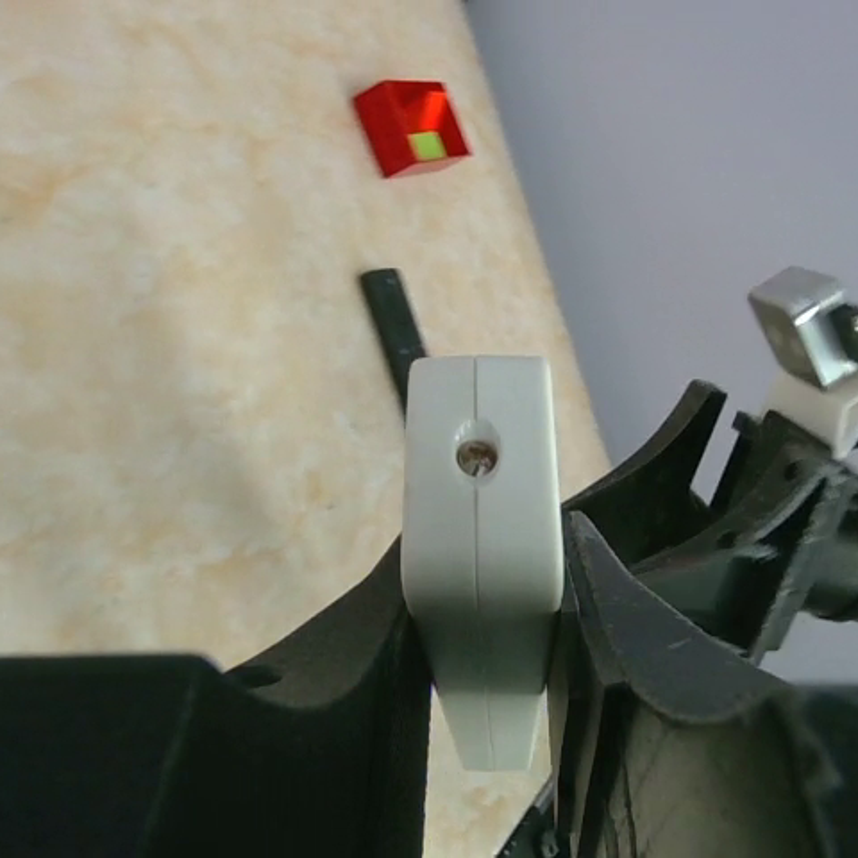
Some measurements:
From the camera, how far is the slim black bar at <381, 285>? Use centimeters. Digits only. 54.0
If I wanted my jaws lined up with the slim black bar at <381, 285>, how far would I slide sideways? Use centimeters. left: 8.5
